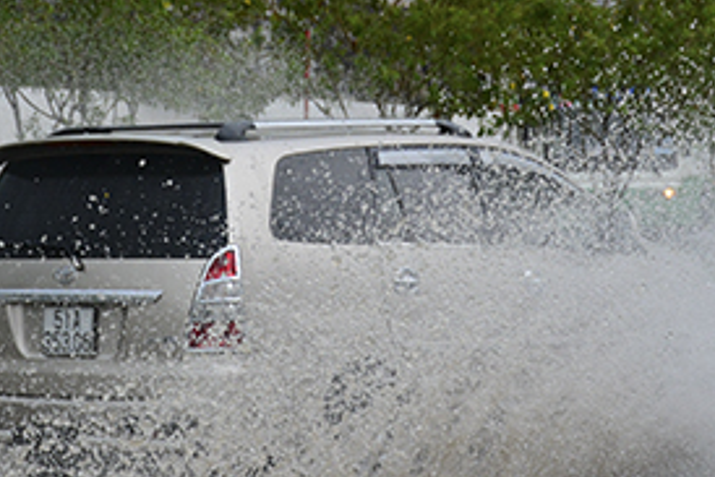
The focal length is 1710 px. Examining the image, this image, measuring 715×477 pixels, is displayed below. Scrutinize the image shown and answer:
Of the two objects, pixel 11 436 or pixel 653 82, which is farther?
pixel 653 82

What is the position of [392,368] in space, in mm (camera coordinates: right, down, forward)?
(151, 558, 7291)

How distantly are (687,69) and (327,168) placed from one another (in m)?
20.0

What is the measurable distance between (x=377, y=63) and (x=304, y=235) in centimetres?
1725

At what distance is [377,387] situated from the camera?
23.7 feet

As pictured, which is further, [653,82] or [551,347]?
[653,82]

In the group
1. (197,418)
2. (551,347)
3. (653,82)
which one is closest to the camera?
(197,418)

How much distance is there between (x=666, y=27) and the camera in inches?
1017

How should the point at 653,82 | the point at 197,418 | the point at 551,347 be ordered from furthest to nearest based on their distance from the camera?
the point at 653,82 → the point at 551,347 → the point at 197,418

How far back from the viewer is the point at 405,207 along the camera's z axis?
25.2 feet

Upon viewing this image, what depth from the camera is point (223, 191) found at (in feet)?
23.6

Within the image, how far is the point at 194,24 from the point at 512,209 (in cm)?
2117

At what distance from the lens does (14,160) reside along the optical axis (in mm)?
7872

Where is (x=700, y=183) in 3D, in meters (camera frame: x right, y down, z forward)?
(4.68, -0.75, 23.28)

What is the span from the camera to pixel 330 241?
7316mm

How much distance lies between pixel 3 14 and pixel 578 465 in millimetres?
21435

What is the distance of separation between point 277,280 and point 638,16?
20648mm

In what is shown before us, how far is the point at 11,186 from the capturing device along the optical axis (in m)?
7.80

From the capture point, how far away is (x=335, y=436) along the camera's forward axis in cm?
709

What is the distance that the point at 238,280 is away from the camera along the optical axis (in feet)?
23.1

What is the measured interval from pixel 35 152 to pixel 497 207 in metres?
2.15

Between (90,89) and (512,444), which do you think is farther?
(90,89)

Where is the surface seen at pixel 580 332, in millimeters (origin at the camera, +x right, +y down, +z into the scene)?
(1097, 461, 8364)
